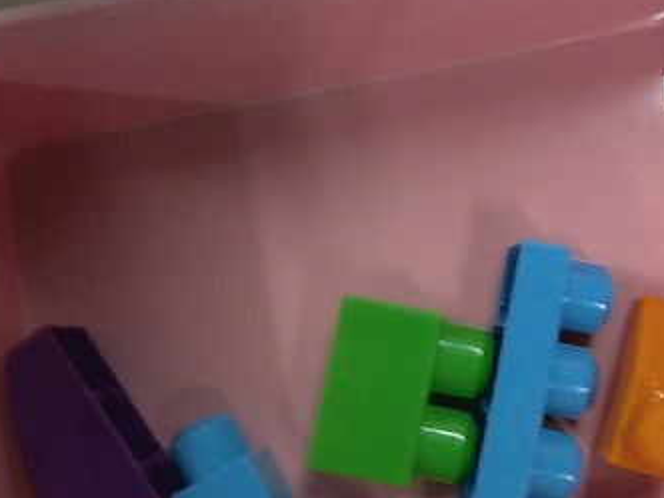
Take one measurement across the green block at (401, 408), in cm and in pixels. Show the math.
Actual size ≈ 6.1 cm
Edges: (387, 482), (421, 311)
Size in pixels = sqrt((421 - 387)^2 + (482 - 311)^2) = 174 px
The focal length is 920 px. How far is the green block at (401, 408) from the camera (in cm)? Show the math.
Depth = focal length * actual size / size in pixels = 920 * 6.1 / 174 = 32.3 cm
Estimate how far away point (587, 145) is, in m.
0.371
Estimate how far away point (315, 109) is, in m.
0.375
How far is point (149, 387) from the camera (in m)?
0.363
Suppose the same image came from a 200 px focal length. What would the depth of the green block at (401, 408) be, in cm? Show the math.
Depth = focal length * actual size / size in pixels = 200 * 6.1 / 174 = 7.0 cm
